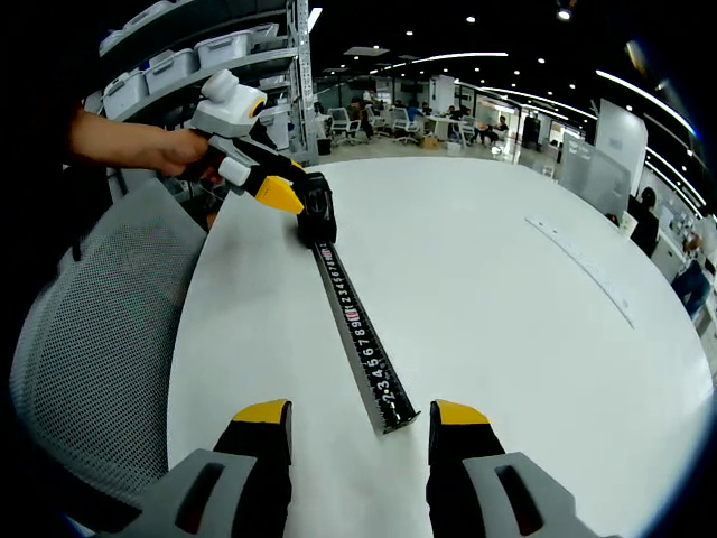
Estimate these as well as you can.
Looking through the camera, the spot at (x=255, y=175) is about 0.18 m away.
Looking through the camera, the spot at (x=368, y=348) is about 0.18 m away.
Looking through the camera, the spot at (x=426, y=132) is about 3.77 m away.
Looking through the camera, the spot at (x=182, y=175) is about 0.20 m away.
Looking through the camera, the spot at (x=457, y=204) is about 0.39 m away.
